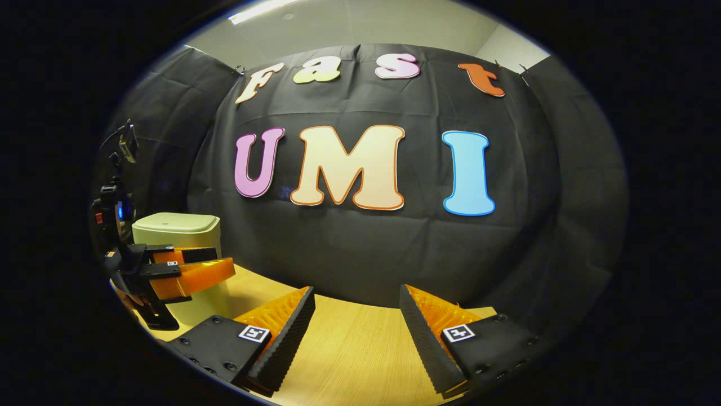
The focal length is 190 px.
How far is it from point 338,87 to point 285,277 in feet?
2.79

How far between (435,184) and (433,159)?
0.09 meters

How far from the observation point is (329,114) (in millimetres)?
539

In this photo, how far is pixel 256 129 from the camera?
619 millimetres

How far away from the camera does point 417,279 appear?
51.3 cm

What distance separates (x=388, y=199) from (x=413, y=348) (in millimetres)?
438

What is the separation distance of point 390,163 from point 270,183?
41.9cm

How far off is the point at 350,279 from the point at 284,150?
0.55 metres

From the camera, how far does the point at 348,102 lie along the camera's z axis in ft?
1.72

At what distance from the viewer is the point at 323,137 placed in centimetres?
53.7

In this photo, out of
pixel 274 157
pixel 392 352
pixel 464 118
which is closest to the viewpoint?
pixel 392 352

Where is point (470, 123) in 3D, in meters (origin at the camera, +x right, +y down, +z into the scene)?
(0.372, -0.363, 0.441)

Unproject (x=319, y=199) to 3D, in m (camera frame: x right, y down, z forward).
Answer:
(-0.112, -0.078, 0.548)

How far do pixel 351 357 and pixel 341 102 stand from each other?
2.726ft

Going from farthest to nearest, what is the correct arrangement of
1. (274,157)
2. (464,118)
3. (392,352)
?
(274,157) → (464,118) → (392,352)

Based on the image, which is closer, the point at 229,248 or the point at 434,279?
the point at 434,279

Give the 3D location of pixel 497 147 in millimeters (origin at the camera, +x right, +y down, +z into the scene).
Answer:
(457, -274, 426)

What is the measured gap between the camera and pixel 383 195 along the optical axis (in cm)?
50.6

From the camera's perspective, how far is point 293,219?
58.3cm

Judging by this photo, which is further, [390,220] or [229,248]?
[229,248]

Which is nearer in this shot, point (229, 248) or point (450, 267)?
point (450, 267)

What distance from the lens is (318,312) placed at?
1.458ft

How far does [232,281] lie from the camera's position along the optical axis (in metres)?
0.52
